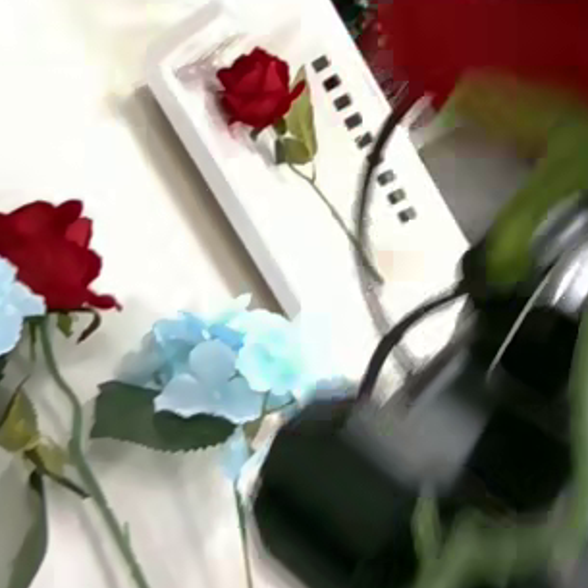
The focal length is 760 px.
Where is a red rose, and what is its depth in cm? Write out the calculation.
Pixel: (257, 87)
Opposite edges: (223, 113), (287, 70)
Size in the image = √((287 − 223)² + (113 − 70)²) = 77 px
True size ≈ 7.6 cm
Depth = focal length × true size ÷ size in the image = 760 × 7.6 ÷ 77 = 75.0 cm
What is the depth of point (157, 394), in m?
0.480
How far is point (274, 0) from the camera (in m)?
0.720
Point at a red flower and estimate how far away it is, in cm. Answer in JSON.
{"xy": [49, 251], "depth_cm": 41.5}
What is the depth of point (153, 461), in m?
0.489
